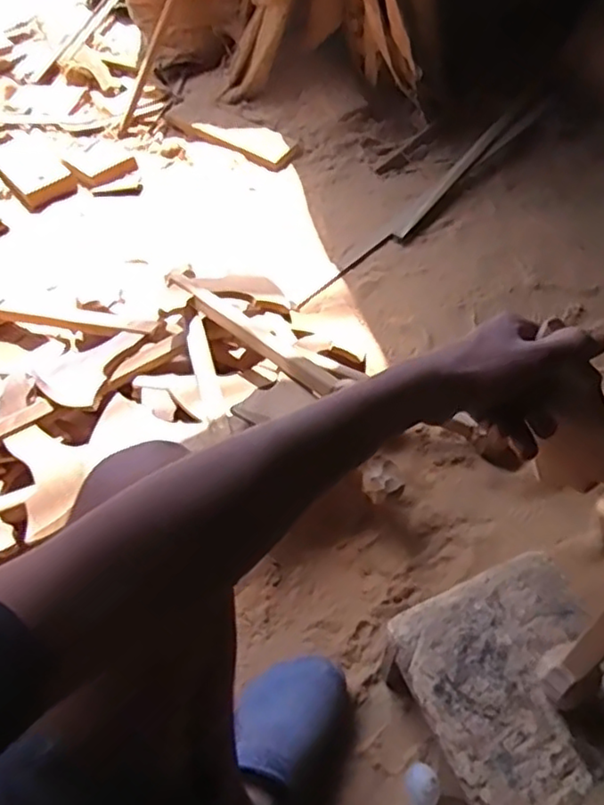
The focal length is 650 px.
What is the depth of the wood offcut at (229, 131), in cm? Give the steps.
Endpoints: (170, 108), (293, 157)
True size ≈ 31.2 cm
Apparent size = √((293 - 170)² + (157 - 108)²) = 132 px
Distance from the camera = focal length × true size / apparent size = 650 × 31.2 / 132 = 153.6 cm
